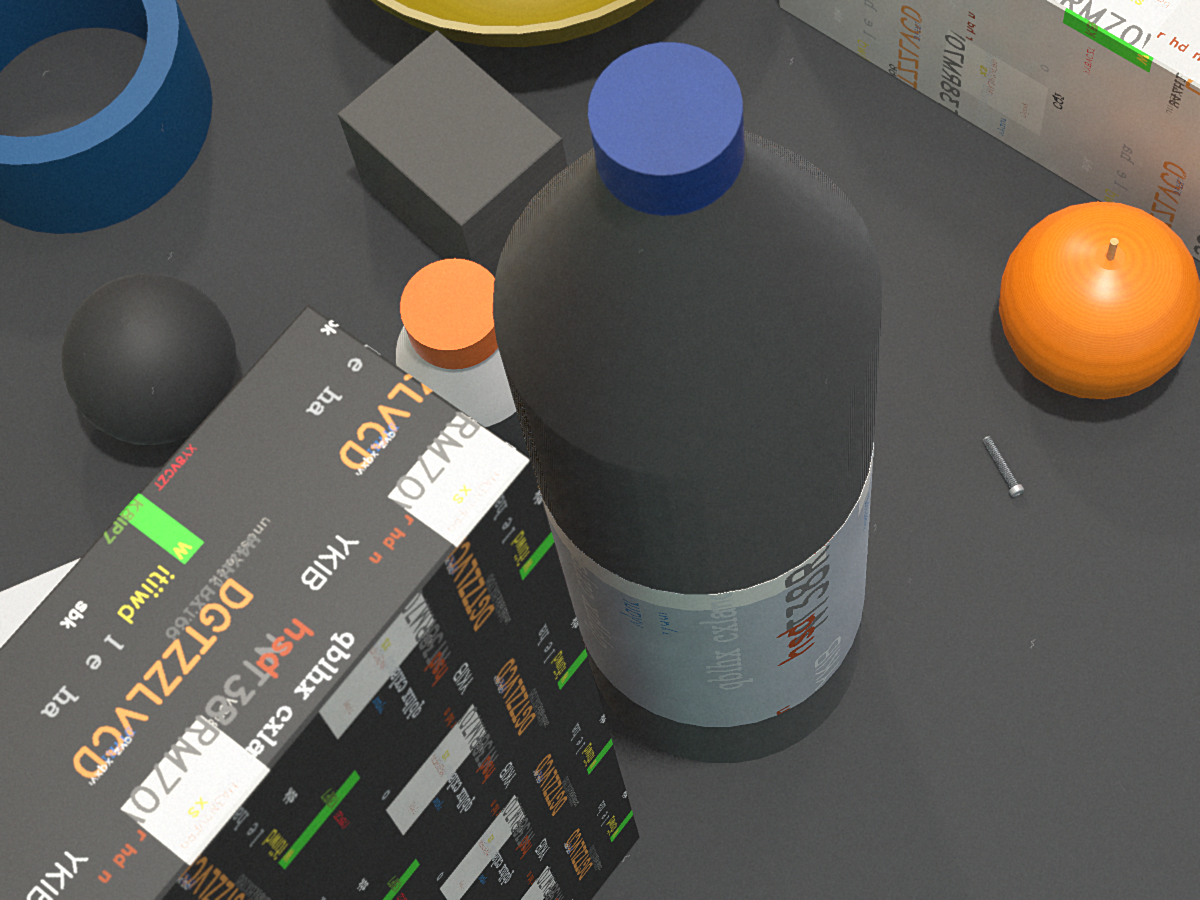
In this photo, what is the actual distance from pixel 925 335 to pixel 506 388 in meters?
0.159

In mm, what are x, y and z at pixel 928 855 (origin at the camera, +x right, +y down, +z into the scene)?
(100, 123, 689)

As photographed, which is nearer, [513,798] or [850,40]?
[513,798]

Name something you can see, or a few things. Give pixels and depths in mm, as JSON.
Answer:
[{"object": "ball", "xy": [148, 358], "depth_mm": 720}, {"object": "bolt", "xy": [1003, 468], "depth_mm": 733}]

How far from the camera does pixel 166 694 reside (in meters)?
0.414

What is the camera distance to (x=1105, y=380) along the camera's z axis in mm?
708

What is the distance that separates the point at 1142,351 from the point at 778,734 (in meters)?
0.163

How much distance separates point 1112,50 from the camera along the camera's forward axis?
696 mm

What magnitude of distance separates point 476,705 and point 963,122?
0.379 meters

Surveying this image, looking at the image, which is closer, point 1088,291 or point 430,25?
point 1088,291

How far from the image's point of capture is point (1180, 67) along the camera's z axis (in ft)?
2.244

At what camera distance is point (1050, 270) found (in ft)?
2.310

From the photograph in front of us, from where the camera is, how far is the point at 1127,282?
69.6cm

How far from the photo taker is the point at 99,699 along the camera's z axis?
1.362 ft

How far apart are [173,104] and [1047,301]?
0.305 metres

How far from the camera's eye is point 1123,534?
2.377ft

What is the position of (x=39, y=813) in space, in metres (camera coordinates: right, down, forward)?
(-0.101, 0.065, 0.407)

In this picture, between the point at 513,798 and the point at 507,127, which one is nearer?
the point at 513,798
